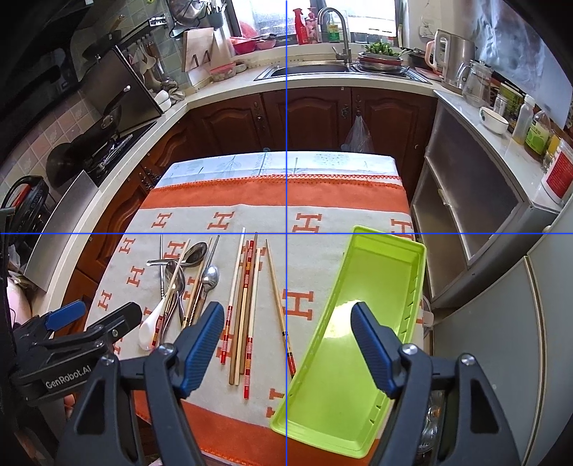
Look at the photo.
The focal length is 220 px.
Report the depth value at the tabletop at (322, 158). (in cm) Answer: 49.9 centimeters
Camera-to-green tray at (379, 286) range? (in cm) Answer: 30.3 centimeters
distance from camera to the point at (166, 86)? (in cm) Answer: 79.4 centimeters
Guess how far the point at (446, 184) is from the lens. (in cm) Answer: 64.6 centimeters
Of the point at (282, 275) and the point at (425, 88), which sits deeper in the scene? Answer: The point at (425, 88)
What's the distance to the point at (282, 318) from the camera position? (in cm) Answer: 29.8 centimeters
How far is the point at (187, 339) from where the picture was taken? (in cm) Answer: 8.6 centimeters
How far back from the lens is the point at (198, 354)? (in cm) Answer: 8.3 centimeters
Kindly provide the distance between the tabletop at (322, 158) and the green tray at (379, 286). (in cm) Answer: 34.2 centimeters
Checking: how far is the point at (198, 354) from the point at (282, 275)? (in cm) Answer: 26.0 centimeters
